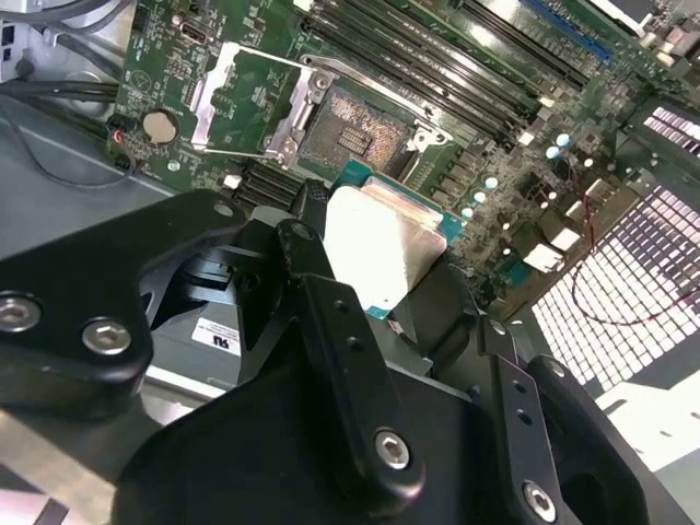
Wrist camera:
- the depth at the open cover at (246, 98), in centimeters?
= 26.6
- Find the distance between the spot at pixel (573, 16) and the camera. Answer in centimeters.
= 20.0
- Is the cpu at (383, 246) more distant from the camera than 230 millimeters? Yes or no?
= No.
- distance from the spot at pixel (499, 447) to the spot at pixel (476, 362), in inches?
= 1.2
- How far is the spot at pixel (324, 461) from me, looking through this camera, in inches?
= 2.5
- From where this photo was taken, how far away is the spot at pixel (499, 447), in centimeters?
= 7.4
